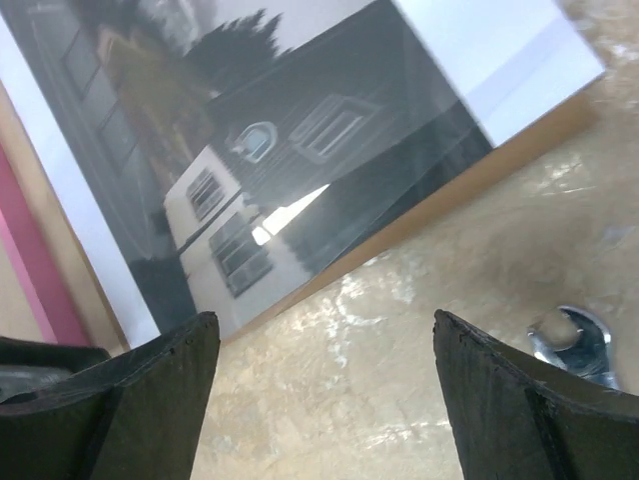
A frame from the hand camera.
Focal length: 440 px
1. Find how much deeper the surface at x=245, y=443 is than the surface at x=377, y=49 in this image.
Looks like 89 mm.
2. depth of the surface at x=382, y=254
Approximately 183 mm.
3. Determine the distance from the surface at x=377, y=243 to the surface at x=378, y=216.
The distance is about 12 mm.
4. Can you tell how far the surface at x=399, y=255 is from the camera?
Somewhere near 179 mm.
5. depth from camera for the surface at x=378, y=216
176 mm from the camera.
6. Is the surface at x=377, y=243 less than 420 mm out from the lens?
yes
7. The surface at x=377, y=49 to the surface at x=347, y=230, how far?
I'd say 72 mm.
